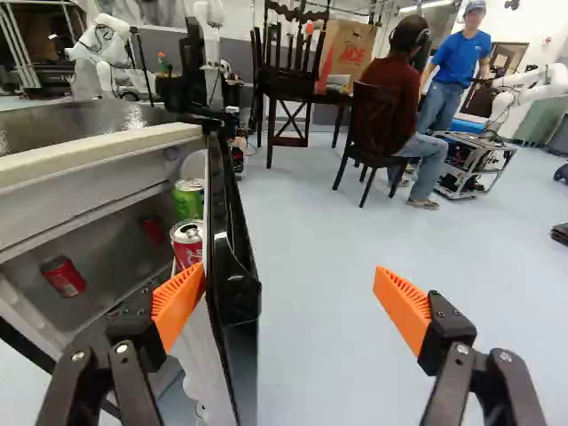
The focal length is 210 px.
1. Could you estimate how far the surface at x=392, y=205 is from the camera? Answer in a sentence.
The camera sees the surface at x=392, y=205 at a depth of 1959 mm.
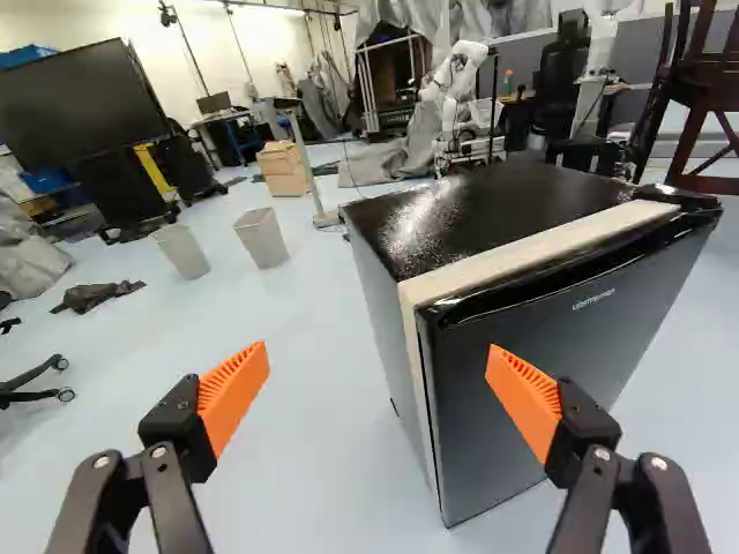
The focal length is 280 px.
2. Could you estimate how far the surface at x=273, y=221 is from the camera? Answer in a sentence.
The camera sees the surface at x=273, y=221 at a depth of 1969 mm.
